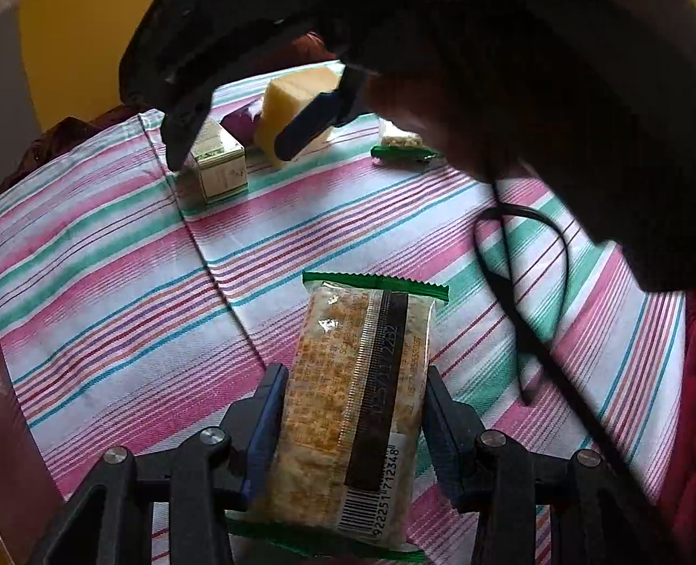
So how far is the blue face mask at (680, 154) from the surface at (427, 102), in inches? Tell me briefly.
I don't see any blue face mask in this image.
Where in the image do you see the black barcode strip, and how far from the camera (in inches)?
(377, 399), 4.0 inches
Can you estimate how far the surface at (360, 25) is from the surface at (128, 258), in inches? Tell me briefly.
6.9 inches
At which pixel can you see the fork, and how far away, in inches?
I can't find the fork in this picture.
